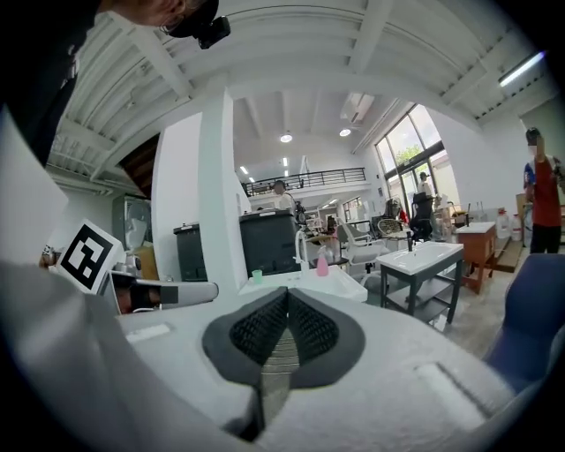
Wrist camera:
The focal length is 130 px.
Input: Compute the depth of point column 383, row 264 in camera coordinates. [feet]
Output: 3.0 ft.
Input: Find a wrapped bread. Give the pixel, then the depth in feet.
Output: No wrapped bread visible.
